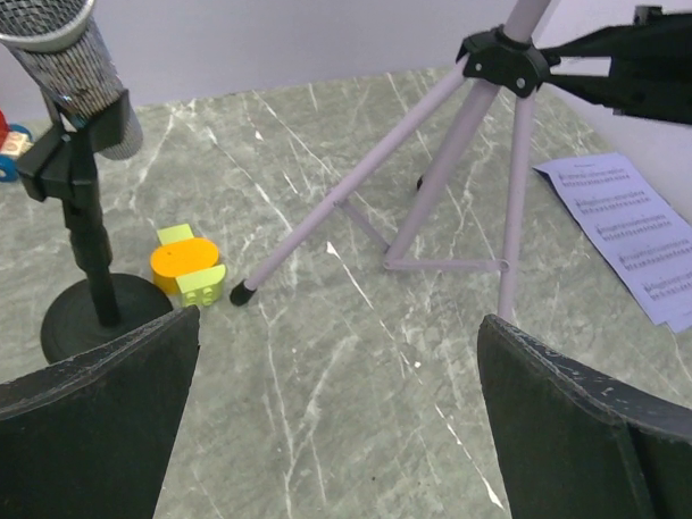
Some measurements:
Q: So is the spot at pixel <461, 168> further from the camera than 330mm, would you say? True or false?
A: true
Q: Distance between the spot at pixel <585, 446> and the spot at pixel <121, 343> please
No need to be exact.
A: around 96mm
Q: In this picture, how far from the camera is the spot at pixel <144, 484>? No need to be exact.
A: around 113mm
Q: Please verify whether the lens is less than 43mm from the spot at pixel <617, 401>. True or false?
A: false
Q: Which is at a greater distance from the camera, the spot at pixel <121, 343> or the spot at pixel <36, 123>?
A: the spot at pixel <36, 123>
